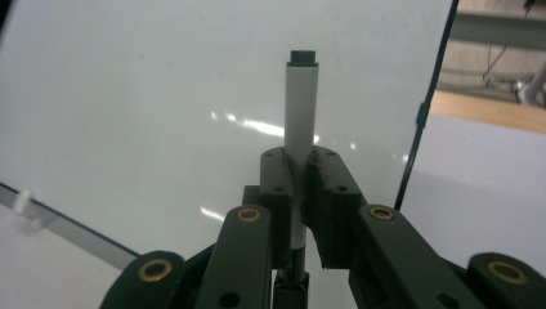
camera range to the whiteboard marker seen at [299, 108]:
9.0 cm
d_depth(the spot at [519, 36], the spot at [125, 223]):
116.7 cm
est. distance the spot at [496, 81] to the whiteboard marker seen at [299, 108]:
207.7 cm
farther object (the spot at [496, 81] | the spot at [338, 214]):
the spot at [496, 81]
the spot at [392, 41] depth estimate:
16.8 cm
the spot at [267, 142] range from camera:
18.2 cm
